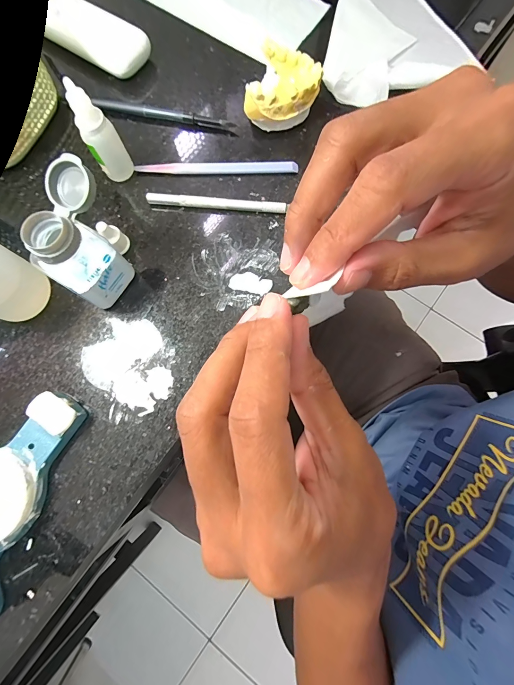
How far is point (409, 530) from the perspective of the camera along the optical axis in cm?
25.2

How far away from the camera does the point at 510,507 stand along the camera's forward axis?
208 millimetres

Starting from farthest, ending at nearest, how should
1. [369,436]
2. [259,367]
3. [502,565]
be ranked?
[369,436]
[502,565]
[259,367]

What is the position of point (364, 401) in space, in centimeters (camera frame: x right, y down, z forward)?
(16.4, 9.0, 45.2)

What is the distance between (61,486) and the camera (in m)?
0.205

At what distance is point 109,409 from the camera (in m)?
0.216

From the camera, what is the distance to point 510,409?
259 millimetres

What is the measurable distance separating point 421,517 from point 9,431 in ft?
1.094

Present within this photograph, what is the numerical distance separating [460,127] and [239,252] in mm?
168

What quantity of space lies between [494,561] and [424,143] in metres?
0.252

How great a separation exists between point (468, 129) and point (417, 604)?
0.980 feet

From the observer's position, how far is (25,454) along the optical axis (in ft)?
0.659

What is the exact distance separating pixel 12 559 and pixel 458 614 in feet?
0.940

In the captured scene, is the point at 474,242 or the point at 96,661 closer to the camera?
the point at 474,242

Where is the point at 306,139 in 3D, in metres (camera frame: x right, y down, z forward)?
(0.044, -0.180, 0.262)

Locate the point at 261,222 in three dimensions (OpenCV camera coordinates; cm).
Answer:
(0.3, -10.0, 24.7)

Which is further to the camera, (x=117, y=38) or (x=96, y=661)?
(x=96, y=661)

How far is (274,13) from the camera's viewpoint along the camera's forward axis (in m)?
0.323

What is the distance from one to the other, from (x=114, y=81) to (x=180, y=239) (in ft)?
0.595

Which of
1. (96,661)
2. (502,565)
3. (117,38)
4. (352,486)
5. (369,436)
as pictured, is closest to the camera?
(352,486)

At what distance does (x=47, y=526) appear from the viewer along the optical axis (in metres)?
0.201

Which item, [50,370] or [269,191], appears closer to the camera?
[50,370]

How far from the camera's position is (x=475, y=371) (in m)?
0.590
